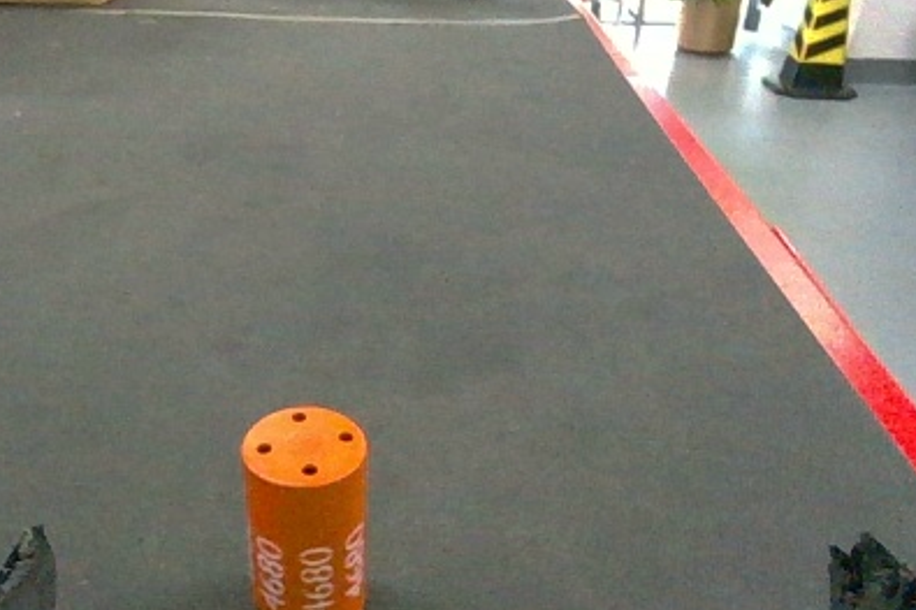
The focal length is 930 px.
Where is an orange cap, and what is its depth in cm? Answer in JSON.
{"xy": [304, 527], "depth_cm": 31.6}
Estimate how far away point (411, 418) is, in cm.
47.4
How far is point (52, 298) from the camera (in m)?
0.589
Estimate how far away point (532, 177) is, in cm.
79.0
